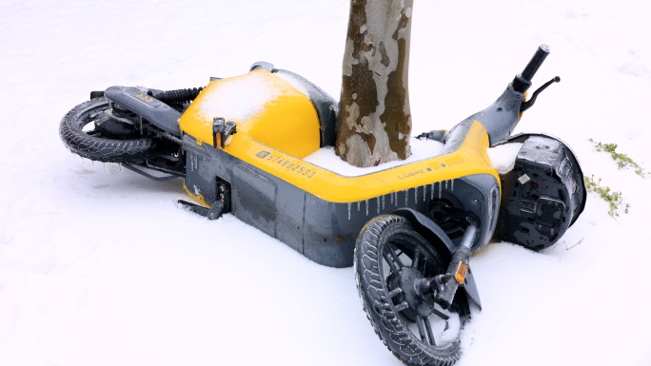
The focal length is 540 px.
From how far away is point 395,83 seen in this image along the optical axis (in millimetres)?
3904

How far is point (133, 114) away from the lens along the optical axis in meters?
4.34

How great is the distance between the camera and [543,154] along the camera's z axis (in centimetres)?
347

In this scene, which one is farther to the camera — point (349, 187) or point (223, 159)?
point (223, 159)

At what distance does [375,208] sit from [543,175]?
3.61ft

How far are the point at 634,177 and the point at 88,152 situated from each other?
4.48 meters

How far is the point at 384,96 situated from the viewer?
3928 millimetres

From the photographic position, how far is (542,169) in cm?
337

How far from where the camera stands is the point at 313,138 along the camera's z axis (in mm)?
4262

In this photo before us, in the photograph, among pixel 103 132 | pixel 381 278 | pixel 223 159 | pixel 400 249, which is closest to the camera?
pixel 381 278

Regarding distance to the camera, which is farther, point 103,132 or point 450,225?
point 103,132

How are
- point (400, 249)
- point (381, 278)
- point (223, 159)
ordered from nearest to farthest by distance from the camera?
point (381, 278) < point (400, 249) < point (223, 159)

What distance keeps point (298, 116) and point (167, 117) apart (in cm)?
97

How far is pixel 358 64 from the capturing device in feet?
12.7

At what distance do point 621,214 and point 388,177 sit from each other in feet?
6.97

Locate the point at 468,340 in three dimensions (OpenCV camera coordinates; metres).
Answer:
(0.75, 0.82, 2.84)

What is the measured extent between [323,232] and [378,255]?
0.64m

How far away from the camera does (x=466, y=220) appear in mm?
3270

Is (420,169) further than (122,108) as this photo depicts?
No

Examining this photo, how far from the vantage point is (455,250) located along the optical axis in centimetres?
292

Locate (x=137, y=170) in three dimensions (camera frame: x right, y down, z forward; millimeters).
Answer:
(-1458, -96, 4219)

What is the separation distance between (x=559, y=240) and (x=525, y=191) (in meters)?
0.56

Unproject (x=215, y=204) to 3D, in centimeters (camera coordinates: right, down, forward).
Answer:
(-77, 15, 380)
